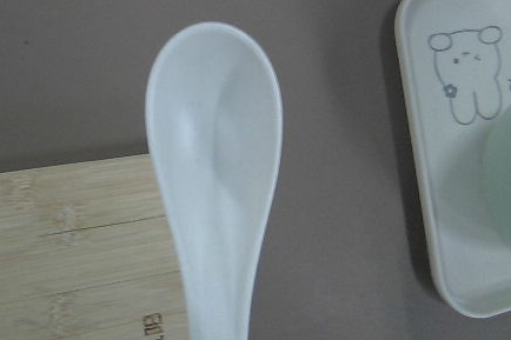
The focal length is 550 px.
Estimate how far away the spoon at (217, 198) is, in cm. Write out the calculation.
True size ≈ 3.3 cm
Endpoints: (163, 198), (271, 198)
Size in pixels = 271 - 163 = 108 px
Depth = focal length · true size / size in pixels = 550 · 3.3 / 108 = 16.8 cm
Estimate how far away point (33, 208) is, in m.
0.28
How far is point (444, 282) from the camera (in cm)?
34.2
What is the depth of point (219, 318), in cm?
14.2
